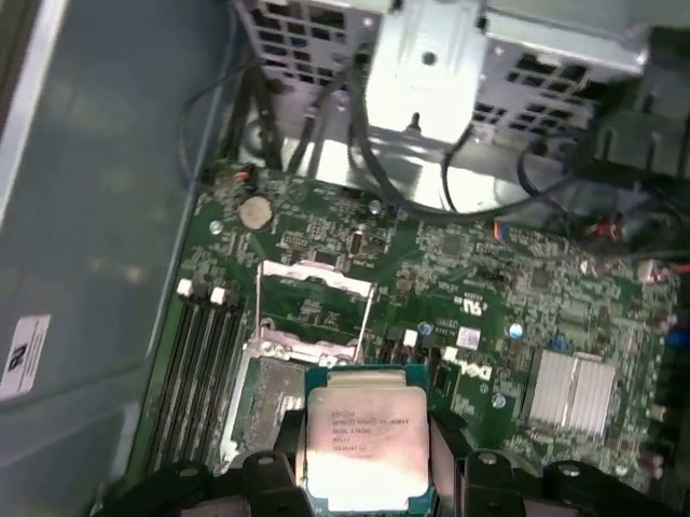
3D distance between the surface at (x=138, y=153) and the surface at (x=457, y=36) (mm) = 155
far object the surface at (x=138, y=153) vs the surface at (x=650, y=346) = surface at (x=650, y=346)
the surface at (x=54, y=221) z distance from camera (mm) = 150
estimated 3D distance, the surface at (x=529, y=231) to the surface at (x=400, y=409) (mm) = 166
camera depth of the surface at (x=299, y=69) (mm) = 265
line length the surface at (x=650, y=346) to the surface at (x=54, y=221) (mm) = 317
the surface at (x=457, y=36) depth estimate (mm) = 190
